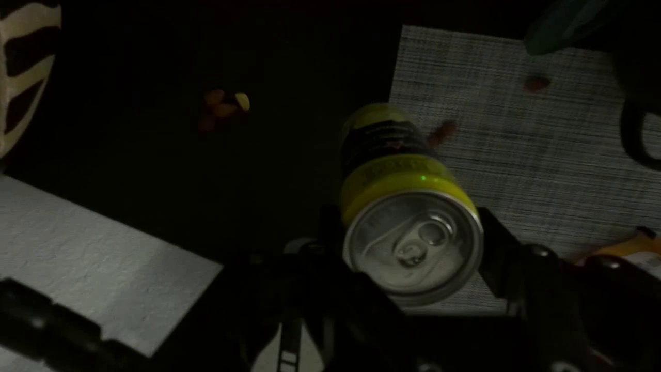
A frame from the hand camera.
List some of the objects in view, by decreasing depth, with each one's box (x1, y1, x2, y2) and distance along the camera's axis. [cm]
- gray woven placemat: [390, 26, 661, 312], 33.6 cm
- black mug: [613, 2, 661, 171], 25.3 cm

